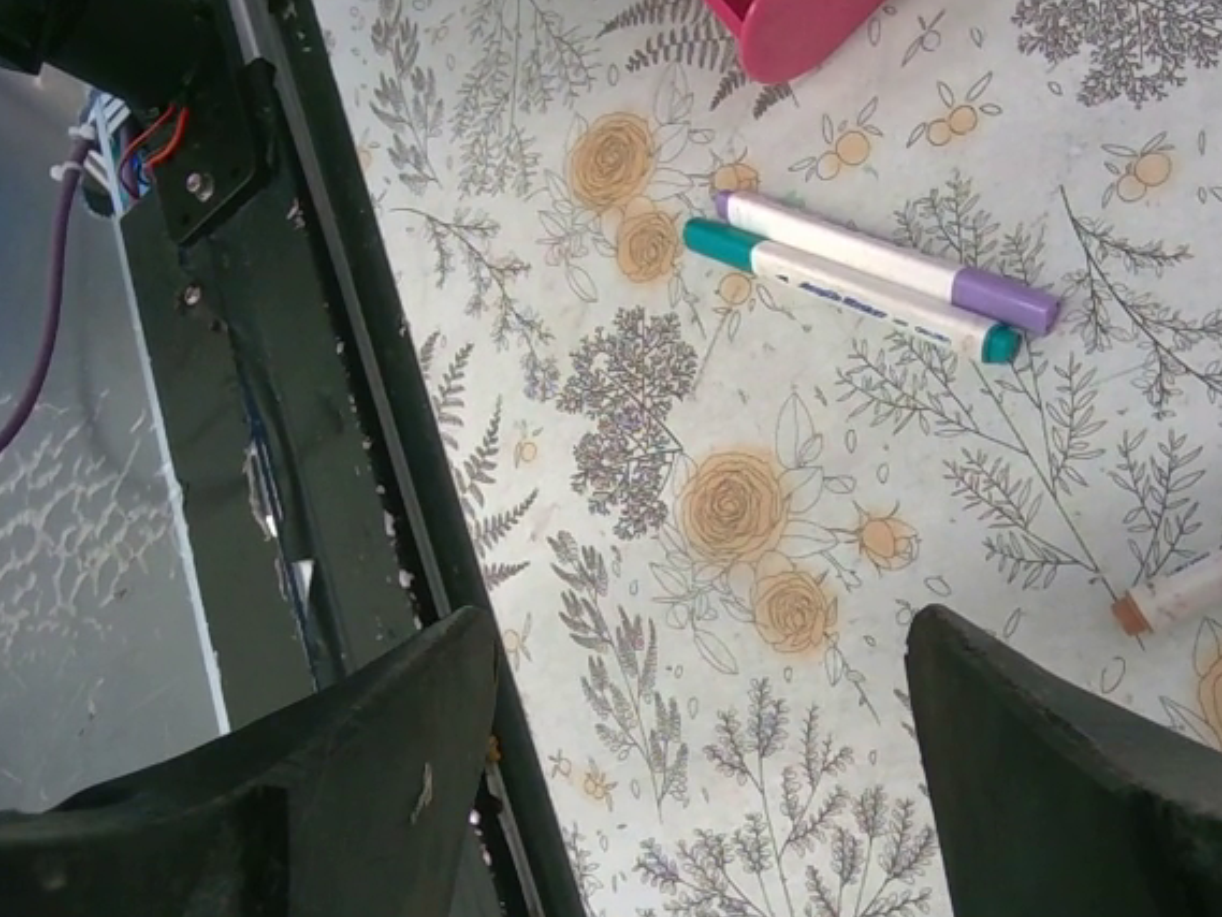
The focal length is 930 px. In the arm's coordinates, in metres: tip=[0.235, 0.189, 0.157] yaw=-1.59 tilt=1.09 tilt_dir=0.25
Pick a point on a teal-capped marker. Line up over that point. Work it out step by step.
Teal-capped marker: at (881, 299)
Spot straight below the gripper: (933, 637)
Gap right in the picture ≈ -0.008 m
Gap up in the picture ≈ 0.105 m
Picture right, in the arm's axes = (cos(yaw), sin(yaw)) = (cos(-1.59), sin(-1.59)) = (-0.019, -1.000)
Picture up, in the arm's axes = (-sin(yaw), cos(yaw)) = (1.000, -0.019)
Move = gap right * picture right + gap up * picture up = -0.008 * (-0.019, -1.000) + 0.105 * (1.000, -0.019) = (0.105, 0.006) m
New position = tip + move = (0.235, 0.189) + (0.105, 0.006) = (0.340, 0.195) m
Length of the move = sqrt(0.105^2 + 0.006^2) = 0.105 m
Lined up before the move (within 0.02 m)? 0.105 >= 0.02, so no
